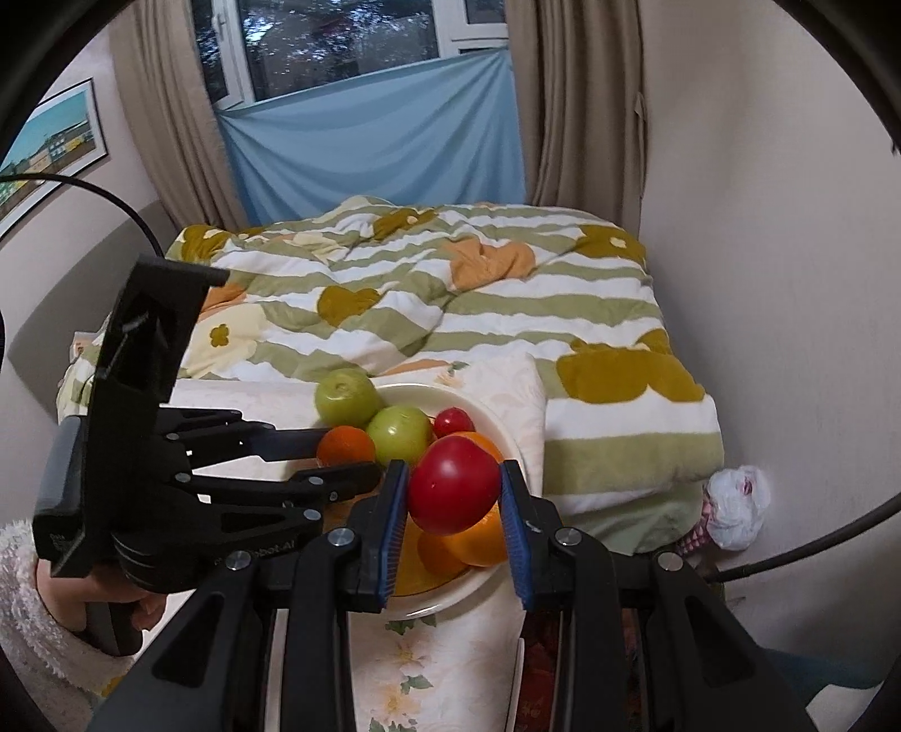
**Please report the distance between the lens and the cream floral cloth at [439, 672]. (Unit: meters) Answer in a sentence.**
The cream floral cloth at [439, 672] sits 0.177 meters from the camera.

**how wide would u say the red tomato at [455, 483] is
(Unit: meters) Answer in a sentence.**
The real width of the red tomato at [455, 483] is roughly 0.027 meters.

**Is the red tomato at [455, 483] or is the green-striped quilt the farther one from the camera? Answer in a sentence.**
Of the red tomato at [455, 483] and the green-striped quilt, the more distant from the viewpoint is the green-striped quilt.

